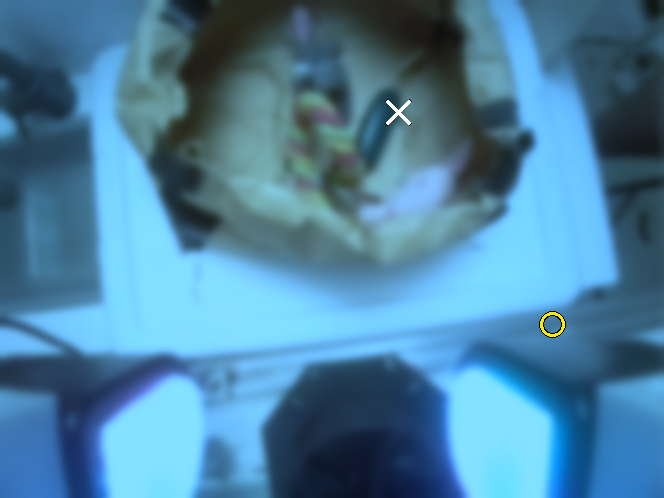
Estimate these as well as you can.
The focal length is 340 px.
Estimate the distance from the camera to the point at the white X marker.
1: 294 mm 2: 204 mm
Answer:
1
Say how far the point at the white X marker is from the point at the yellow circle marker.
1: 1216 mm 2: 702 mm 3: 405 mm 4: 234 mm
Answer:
4
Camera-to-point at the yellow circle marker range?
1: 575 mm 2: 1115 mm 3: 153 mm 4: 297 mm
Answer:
4
